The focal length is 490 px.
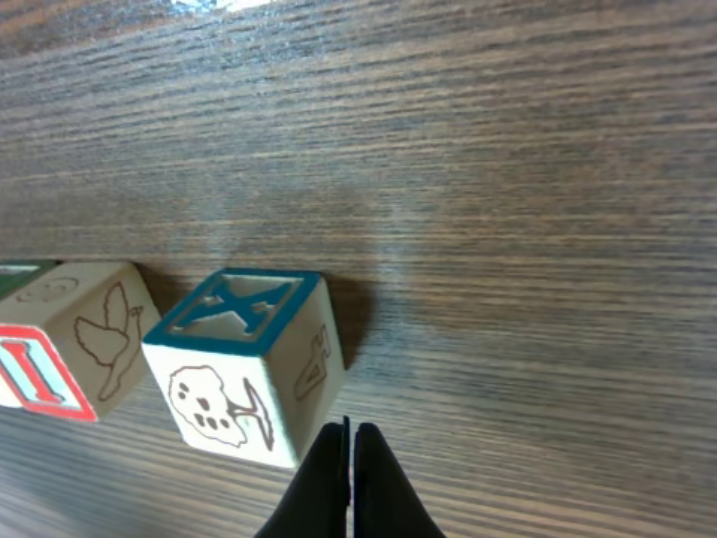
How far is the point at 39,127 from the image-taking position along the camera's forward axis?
0.12 m

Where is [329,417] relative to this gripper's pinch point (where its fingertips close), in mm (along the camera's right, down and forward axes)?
(-6, 6, 38)

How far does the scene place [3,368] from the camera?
11.9 centimetres

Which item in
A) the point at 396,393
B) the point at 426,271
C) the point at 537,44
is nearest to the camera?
the point at 537,44

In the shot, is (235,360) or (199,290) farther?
(199,290)

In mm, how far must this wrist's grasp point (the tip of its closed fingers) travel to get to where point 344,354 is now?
28

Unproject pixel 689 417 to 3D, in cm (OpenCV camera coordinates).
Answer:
(6.6, 3.0, 9.7)

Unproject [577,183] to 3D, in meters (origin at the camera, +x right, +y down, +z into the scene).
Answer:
(0.037, -0.014, 0.081)

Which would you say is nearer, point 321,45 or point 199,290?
point 321,45

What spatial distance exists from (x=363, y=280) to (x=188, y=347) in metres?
0.04

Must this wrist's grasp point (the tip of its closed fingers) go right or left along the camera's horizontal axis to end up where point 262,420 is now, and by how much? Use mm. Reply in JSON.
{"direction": "left", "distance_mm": 17}

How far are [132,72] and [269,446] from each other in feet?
0.27

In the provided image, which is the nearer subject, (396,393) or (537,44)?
(537,44)

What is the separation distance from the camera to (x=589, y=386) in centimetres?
10.0

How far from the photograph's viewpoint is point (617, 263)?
0.09 metres

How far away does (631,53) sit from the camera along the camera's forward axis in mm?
70

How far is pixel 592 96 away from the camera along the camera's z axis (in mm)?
74

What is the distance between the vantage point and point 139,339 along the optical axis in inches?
5.00

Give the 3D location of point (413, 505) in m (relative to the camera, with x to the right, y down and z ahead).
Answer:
(0.007, 0.030, 0.062)

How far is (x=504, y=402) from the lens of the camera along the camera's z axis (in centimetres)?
11.0

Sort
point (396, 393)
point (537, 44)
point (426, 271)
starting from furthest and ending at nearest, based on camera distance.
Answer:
point (396, 393) > point (426, 271) > point (537, 44)

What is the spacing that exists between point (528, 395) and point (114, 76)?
112 mm

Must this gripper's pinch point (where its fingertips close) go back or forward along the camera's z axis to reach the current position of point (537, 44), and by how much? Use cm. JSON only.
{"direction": "back", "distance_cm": 2.2}

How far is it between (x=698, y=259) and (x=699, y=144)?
0.02m

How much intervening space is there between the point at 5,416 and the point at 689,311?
253 mm

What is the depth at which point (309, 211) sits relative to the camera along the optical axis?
0.10m
